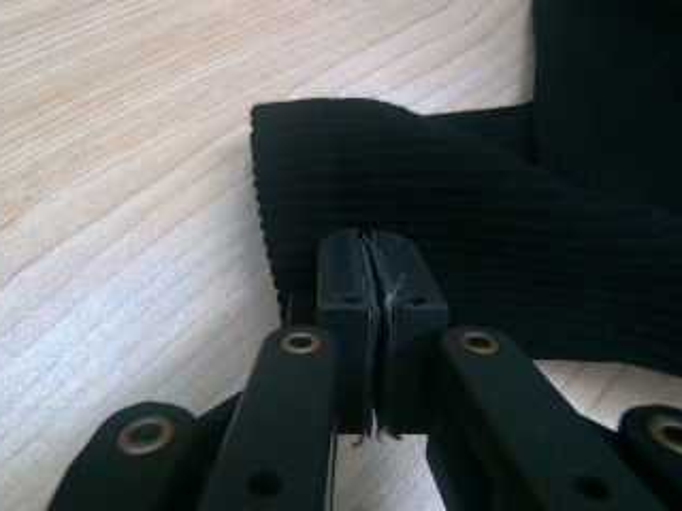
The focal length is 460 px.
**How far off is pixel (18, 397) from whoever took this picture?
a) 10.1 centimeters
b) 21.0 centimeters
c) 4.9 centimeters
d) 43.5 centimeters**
a

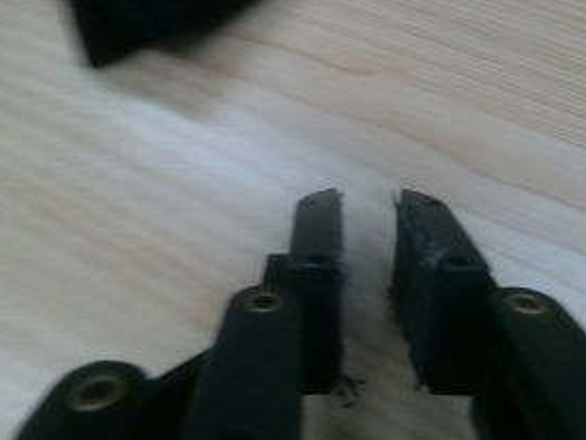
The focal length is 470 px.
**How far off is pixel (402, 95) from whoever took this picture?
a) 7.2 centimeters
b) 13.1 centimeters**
b

